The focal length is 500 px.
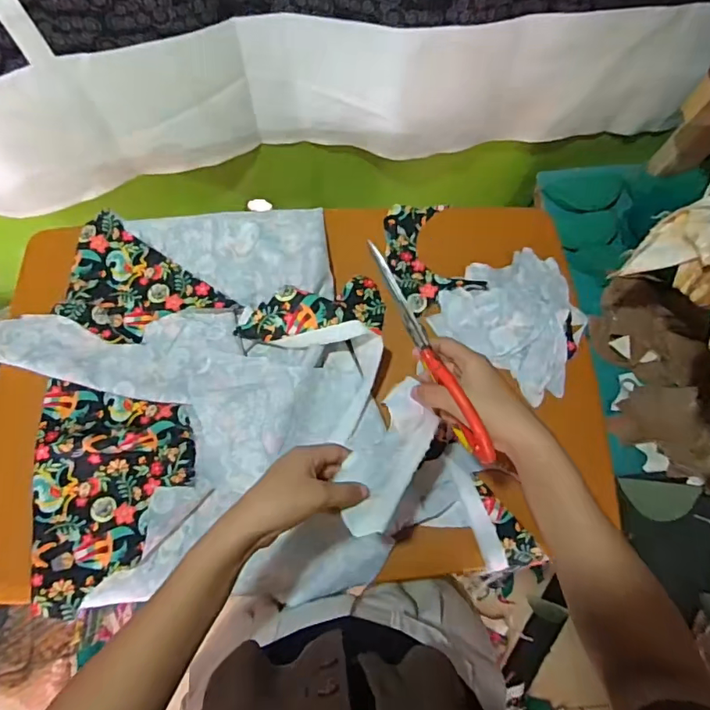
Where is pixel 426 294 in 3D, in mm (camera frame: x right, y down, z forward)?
(96, -82, 674)

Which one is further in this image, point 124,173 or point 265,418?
point 124,173

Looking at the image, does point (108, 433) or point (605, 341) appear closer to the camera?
point (108, 433)

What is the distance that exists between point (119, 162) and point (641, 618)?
0.848 m

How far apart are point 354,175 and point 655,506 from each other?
735 mm

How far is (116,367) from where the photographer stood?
604 millimetres

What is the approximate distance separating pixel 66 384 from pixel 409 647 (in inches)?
19.30

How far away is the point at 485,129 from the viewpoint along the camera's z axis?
0.788m

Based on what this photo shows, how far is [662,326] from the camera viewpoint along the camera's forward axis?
0.745m

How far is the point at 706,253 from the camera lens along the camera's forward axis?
53.3 cm

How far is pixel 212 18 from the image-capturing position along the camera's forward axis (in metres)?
0.600

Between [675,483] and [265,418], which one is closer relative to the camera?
[265,418]

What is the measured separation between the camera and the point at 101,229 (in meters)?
0.662

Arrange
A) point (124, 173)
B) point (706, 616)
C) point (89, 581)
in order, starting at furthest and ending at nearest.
point (124, 173) > point (706, 616) > point (89, 581)

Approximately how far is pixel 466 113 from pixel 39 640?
117.6 cm

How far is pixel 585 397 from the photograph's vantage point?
0.642 m

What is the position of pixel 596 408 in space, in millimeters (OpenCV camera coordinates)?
(308, 68, 641)

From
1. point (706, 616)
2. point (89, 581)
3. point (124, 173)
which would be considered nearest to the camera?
point (89, 581)

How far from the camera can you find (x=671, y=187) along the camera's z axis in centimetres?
81.2

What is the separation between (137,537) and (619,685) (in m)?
0.480

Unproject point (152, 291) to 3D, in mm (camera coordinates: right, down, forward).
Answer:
(-268, -83, 654)

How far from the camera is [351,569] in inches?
21.70

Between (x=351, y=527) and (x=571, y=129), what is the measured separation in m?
0.757
